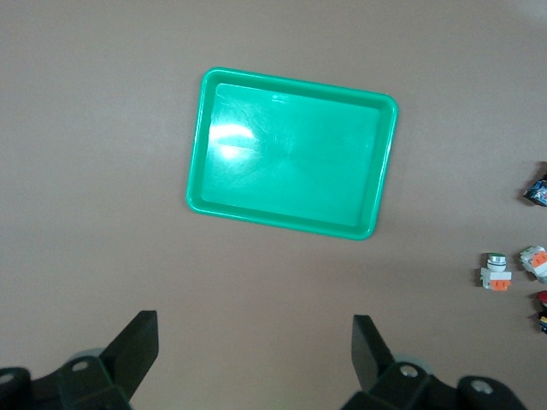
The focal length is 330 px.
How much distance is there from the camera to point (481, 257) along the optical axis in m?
0.608

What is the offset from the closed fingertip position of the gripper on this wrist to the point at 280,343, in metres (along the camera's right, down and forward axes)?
(0.019, 0.200, 0.475)

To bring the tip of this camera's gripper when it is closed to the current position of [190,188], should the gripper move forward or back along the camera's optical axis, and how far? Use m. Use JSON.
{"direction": "forward", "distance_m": 0.424}

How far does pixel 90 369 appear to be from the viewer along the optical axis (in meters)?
0.103

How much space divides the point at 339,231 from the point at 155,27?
48.1 centimetres

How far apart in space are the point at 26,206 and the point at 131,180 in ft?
0.688

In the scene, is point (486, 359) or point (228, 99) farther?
point (486, 359)

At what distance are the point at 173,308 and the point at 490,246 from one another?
1.986ft

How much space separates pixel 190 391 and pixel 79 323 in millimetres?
257

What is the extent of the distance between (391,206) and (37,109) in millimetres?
667

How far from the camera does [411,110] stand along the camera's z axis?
1.897ft

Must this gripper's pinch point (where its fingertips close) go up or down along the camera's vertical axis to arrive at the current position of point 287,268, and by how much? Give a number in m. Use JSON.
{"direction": "down", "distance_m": 0.050}

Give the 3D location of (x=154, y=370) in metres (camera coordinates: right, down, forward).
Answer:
(-0.243, 0.322, 0.655)

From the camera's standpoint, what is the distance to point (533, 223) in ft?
1.961

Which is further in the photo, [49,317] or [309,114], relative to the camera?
[49,317]

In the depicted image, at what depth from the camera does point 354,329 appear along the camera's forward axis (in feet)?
0.495

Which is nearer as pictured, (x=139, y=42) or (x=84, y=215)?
(x=139, y=42)

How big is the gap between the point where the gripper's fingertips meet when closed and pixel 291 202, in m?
0.448

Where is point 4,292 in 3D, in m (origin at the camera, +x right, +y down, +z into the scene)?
(-0.532, 0.164, 0.644)

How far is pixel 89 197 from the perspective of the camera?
615mm

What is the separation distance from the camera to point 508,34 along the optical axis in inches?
21.96

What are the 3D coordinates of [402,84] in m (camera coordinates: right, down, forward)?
(0.220, -0.217, 0.573)

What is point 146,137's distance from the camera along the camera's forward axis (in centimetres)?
59.8

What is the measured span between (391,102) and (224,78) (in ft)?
0.943

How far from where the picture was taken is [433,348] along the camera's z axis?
63.2cm
